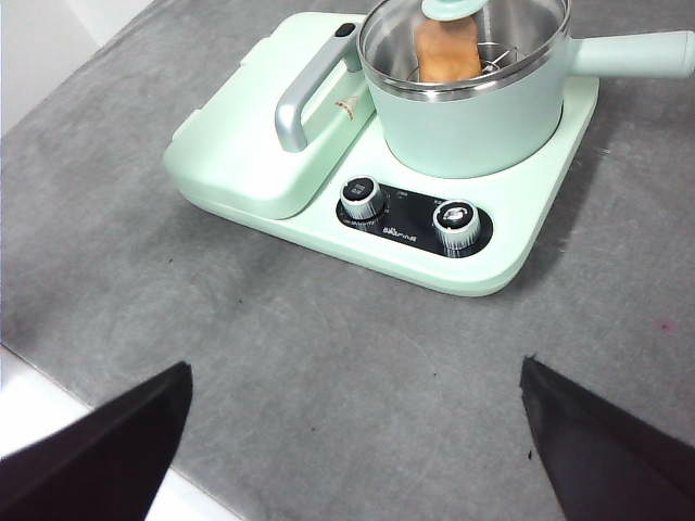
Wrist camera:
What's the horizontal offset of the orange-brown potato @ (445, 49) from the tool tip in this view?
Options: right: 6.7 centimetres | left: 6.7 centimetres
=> right: 6.7 centimetres
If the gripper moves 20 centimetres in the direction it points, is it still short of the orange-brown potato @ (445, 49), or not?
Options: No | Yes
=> Yes
